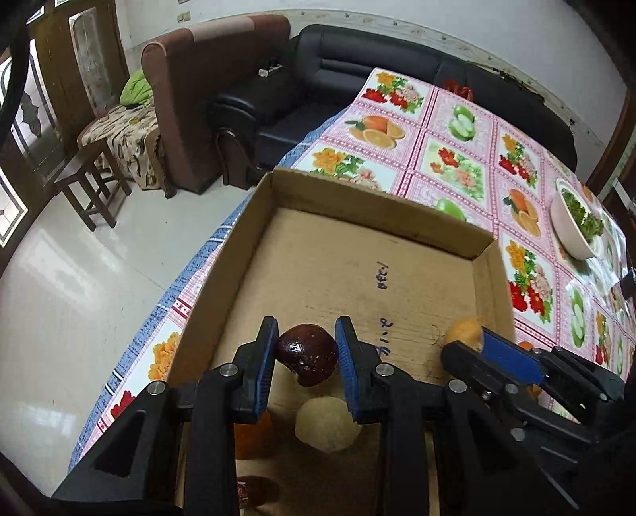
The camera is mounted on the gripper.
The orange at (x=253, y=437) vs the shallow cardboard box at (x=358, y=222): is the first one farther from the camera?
No.
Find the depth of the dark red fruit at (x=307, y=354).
Around 4.0 in.
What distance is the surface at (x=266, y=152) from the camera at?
Around 40.4 in.
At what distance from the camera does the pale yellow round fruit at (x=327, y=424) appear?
Around 3.7 in.
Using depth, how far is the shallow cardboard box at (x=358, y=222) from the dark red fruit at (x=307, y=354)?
Around 5.1 in.
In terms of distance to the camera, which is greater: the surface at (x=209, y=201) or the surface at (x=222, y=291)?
The surface at (x=209, y=201).
